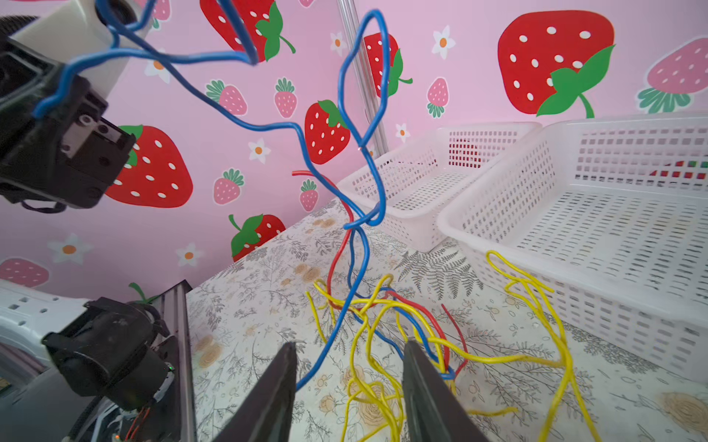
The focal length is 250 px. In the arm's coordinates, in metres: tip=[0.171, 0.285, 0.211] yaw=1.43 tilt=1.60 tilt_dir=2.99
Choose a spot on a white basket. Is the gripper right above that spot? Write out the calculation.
White basket: at (601, 224)
Where the gripper would land: below the picture
Gap right in the picture ≈ 0.322 m
Gap up in the picture ≈ 0.246 m
Picture right, in the arm's axes = (cos(yaw), sin(yaw)) = (cos(1.43), sin(1.43)) = (0.140, 0.990)
Picture up, in the arm's axes = (-sin(yaw), cos(yaw)) = (-0.990, 0.140)
Move = gap right × picture right + gap up × picture up = 0.322 × (0.140, 0.990) + 0.246 × (-0.990, 0.140) = (-0.198, 0.353) m
Target = tip + move = (0.171, 0.285) + (-0.198, 0.353) = (-0.027, 0.638) m
Distance to move = √((-0.198)² + 0.353²) = 0.405 m
Lined up (within 0.02 m)? 0.405 ≥ 0.02, so no
